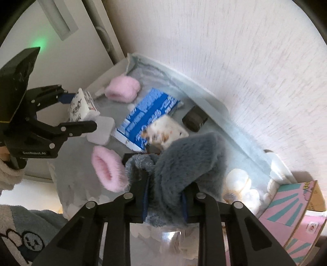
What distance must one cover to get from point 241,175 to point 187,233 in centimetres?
15.7

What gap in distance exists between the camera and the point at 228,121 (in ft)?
0.773

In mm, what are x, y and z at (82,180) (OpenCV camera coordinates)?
(-192, 104, 233)

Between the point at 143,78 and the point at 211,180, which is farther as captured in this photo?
the point at 143,78

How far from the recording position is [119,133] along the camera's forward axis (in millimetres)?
256

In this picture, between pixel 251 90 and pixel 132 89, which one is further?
pixel 132 89

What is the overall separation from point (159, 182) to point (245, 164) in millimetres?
219

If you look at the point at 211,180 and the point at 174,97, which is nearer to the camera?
the point at 211,180

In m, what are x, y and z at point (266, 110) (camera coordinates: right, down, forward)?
(0.157, -0.039, 0.140)

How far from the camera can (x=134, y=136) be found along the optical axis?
0.247m

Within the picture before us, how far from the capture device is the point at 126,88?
24.6 centimetres

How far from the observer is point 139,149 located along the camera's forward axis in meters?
0.238

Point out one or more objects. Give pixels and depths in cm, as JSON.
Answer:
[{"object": "grey fluffy sock", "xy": [184, 164], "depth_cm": 8.6}]

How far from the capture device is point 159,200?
0.085 metres

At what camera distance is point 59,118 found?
0.309 m

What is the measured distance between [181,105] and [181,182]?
213 millimetres

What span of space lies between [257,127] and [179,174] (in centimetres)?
18.5

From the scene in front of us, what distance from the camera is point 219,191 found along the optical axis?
8.8 centimetres
